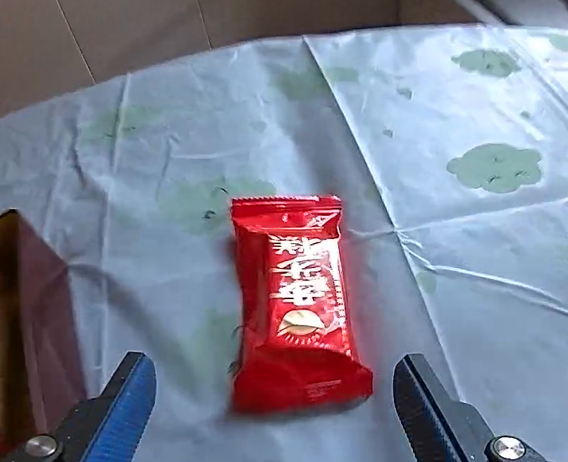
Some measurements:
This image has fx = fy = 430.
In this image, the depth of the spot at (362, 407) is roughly 18 cm.
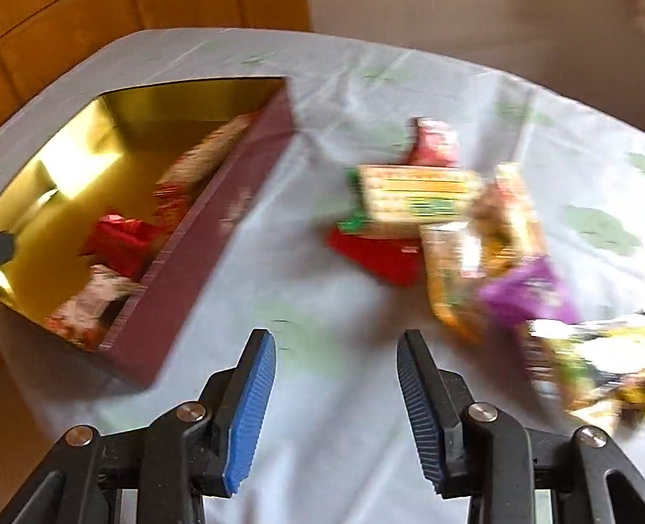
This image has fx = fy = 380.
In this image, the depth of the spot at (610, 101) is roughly 92 cm.
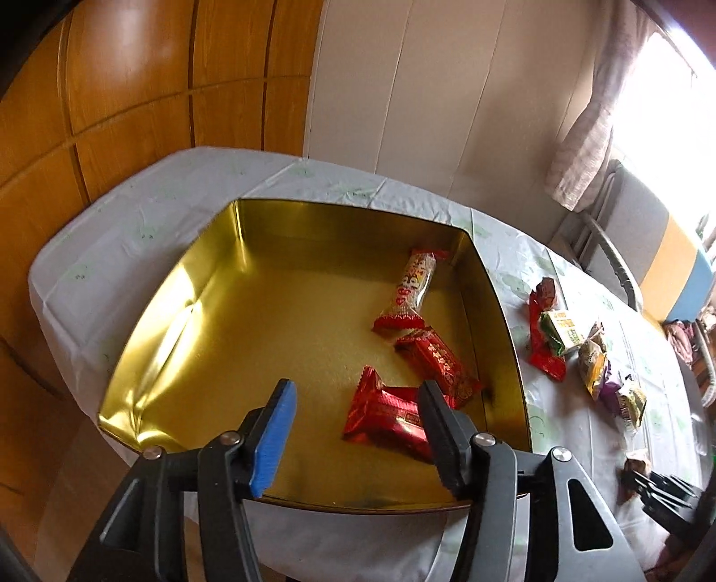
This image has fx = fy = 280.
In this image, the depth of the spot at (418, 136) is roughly 107 cm.
